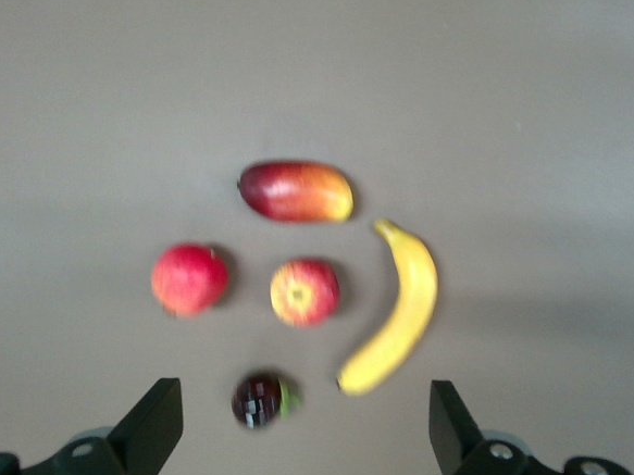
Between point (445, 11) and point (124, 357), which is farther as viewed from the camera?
point (124, 357)

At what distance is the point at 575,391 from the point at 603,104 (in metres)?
0.30

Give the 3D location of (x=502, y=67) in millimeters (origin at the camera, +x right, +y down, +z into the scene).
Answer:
(190, -173, 423)

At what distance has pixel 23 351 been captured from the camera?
1.880 ft

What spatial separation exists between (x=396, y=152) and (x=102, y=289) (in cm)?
40.0

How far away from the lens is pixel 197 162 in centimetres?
50.0

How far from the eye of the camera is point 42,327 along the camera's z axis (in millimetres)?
563

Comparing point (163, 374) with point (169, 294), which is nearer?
point (169, 294)

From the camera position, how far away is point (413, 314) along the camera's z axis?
0.43 m

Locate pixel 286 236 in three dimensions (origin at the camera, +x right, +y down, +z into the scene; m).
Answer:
(-0.034, -0.001, 0.485)

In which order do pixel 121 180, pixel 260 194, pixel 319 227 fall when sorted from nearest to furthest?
pixel 260 194, pixel 319 227, pixel 121 180

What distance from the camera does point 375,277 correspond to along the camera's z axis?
468mm

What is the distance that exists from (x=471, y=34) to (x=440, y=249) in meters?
0.22

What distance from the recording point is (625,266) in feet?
1.35

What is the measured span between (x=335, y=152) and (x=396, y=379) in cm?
26.4

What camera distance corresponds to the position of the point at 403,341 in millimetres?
430

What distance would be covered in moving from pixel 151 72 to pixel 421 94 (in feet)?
1.03

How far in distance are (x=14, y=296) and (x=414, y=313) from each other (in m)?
0.52

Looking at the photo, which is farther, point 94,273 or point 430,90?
point 94,273

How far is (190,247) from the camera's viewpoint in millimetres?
461

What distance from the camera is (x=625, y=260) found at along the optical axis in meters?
0.41

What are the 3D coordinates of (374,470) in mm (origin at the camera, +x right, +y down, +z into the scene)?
(68, 273, 485)

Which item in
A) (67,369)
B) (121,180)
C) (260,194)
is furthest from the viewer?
(67,369)
